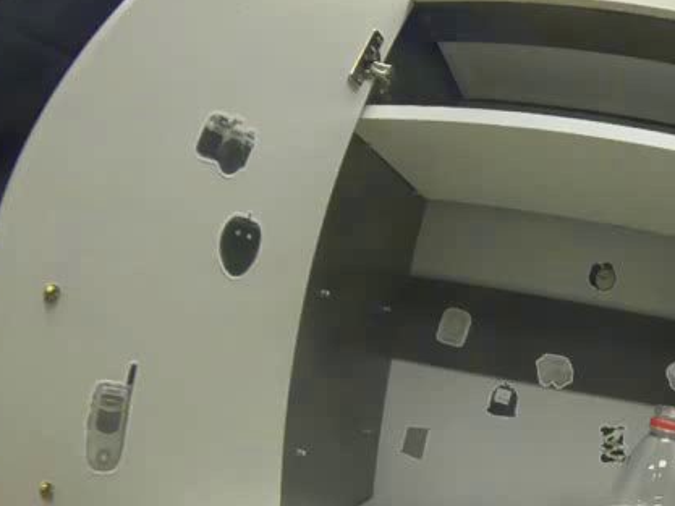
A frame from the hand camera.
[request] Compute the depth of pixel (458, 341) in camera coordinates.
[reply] 613 mm
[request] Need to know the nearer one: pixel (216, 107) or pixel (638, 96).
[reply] pixel (216, 107)
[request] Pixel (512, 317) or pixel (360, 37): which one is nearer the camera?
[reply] pixel (360, 37)
